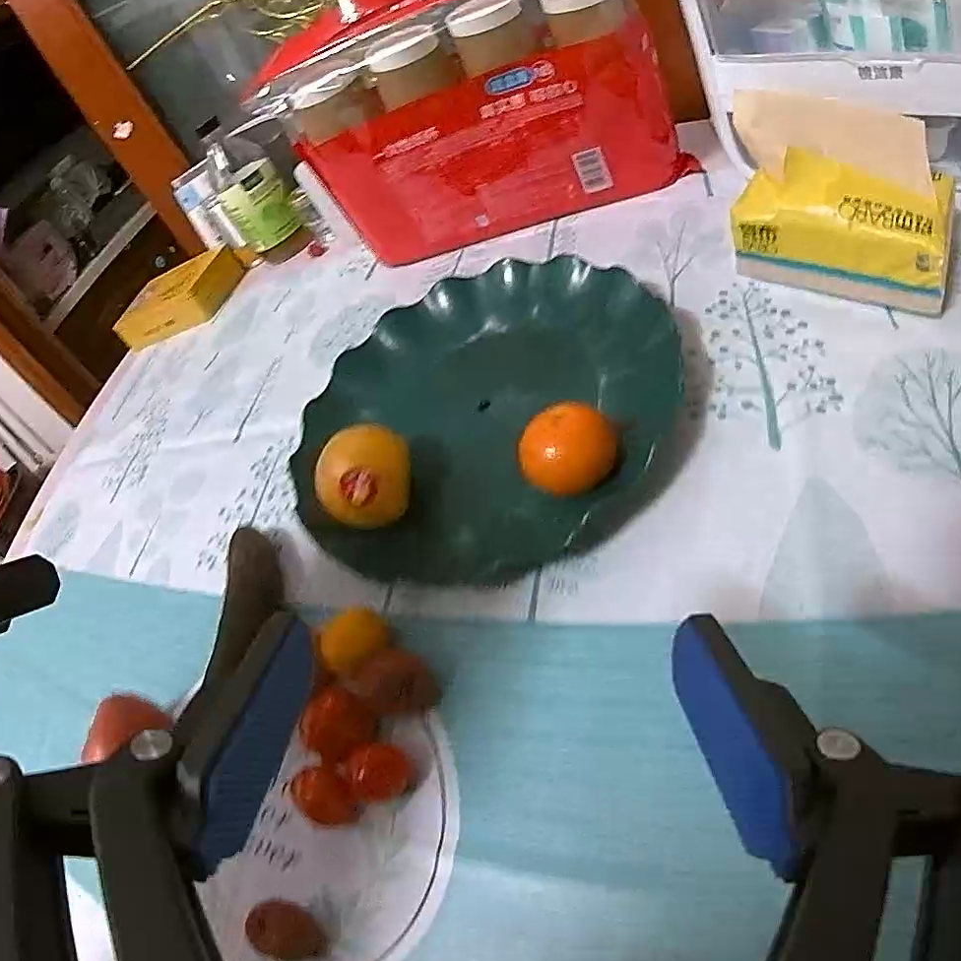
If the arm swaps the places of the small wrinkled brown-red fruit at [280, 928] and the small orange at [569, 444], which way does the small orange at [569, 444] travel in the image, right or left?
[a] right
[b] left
b
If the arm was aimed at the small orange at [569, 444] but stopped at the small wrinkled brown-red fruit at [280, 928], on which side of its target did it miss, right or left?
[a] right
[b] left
b
